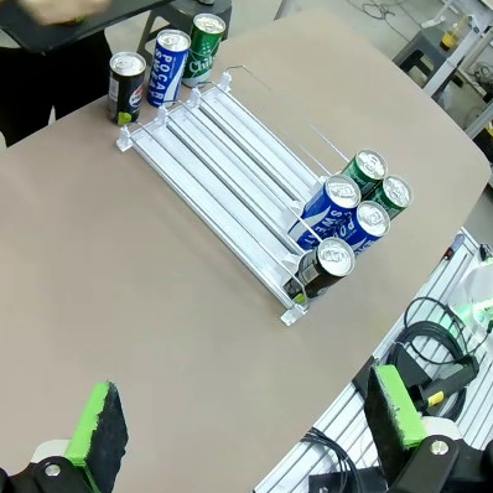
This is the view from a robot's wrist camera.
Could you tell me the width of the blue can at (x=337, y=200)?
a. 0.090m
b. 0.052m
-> b. 0.052m
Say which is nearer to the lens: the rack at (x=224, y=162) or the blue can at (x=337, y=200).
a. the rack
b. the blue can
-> b. the blue can
